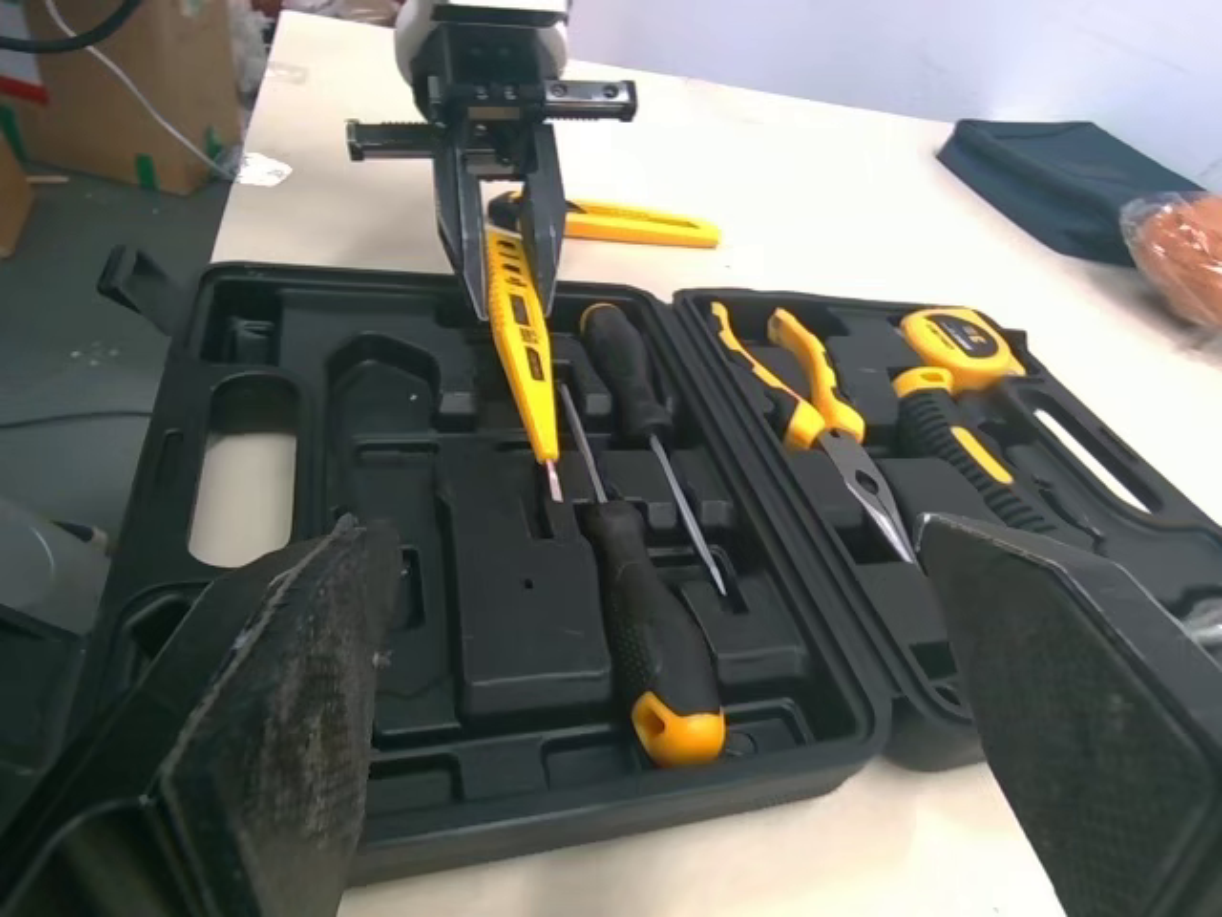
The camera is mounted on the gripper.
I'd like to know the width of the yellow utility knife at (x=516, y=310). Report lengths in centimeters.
1.7
